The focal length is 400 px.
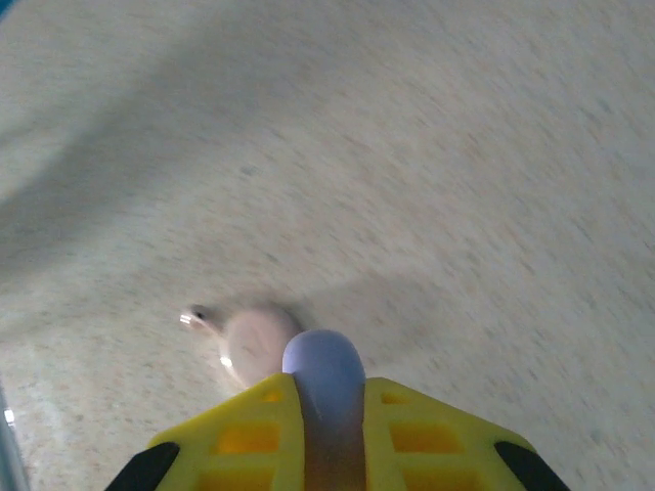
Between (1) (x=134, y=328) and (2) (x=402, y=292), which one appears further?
(1) (x=134, y=328)

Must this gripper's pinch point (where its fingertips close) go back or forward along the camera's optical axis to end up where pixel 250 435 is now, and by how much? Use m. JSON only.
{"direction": "back", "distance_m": 0.022}

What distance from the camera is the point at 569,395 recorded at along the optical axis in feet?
0.609

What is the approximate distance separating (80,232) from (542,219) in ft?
1.159

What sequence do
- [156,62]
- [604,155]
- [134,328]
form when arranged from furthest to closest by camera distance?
[156,62] > [134,328] > [604,155]

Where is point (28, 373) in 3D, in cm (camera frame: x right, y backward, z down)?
(-24.7, -32.5, 10.2)

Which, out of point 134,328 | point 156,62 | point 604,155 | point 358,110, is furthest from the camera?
point 156,62

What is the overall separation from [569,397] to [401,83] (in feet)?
0.664

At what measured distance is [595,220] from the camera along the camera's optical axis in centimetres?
19.9

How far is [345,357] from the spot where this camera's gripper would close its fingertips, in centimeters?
1.0

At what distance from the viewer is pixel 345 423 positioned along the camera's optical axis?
0.277ft

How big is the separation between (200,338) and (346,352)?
0.198 meters

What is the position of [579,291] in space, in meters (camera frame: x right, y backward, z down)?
(0.122, -0.194, 0.020)

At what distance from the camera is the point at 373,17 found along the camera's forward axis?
28.0cm

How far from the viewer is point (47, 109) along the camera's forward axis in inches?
16.07

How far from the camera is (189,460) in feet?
0.192

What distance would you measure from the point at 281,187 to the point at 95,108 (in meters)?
0.234

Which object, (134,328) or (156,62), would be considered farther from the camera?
(156,62)

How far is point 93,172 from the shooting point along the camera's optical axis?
14.01 inches

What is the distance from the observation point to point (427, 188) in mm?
236

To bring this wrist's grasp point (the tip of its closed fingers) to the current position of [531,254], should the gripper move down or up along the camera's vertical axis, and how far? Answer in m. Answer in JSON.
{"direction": "up", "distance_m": 0.032}

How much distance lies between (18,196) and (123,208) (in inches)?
5.90

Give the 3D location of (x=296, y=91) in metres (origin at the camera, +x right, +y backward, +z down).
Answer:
(-0.024, -0.290, -0.115)

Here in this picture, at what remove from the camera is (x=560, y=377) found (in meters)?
0.189

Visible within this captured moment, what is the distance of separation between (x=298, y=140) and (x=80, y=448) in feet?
0.888

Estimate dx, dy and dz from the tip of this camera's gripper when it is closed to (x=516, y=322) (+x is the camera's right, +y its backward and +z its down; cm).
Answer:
(9.3, -10.8, 0.2)
